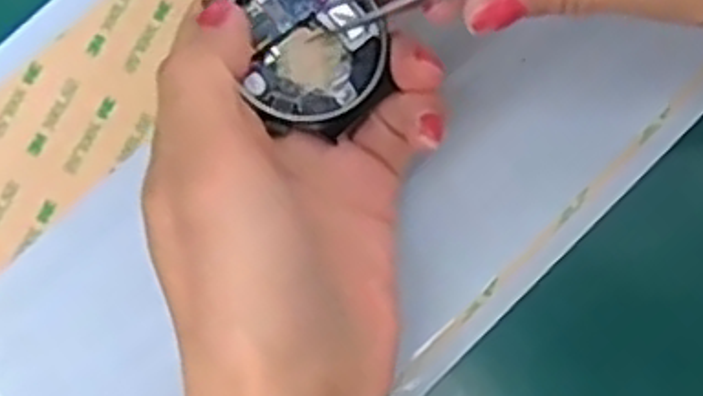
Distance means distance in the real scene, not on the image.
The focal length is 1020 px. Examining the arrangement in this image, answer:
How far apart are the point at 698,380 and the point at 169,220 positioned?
0.634ft

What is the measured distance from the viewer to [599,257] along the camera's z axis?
34.0 cm

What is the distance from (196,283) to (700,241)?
18.0 centimetres

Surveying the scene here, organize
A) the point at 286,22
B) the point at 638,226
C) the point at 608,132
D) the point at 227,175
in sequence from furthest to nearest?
the point at 638,226, the point at 608,132, the point at 286,22, the point at 227,175

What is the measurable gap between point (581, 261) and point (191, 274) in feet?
0.511

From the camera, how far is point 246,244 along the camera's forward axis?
228mm

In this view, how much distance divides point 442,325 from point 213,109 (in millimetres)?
109

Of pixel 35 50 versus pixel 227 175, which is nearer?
pixel 227 175

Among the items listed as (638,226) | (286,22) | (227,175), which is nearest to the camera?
(227,175)

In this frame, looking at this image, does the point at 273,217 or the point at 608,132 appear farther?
the point at 608,132

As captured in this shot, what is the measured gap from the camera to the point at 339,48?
11.15 inches

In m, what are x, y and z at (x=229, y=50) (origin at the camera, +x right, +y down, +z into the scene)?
(-0.028, -0.035, 0.245)

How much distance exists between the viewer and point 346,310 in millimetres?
252

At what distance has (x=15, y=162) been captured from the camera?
328mm

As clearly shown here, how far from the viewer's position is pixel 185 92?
23.8 cm

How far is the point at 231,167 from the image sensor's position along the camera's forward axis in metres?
0.229

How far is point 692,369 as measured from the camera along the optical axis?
0.336 meters

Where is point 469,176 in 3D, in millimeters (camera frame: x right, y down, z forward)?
(36, -6, 314)

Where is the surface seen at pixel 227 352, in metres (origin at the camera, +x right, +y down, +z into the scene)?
(-0.026, 0.033, 0.232)

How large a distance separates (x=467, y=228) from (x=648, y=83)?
0.232ft

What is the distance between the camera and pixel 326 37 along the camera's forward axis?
28.3 cm

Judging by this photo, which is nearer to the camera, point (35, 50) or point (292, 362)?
point (292, 362)

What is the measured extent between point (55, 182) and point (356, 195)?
102 millimetres
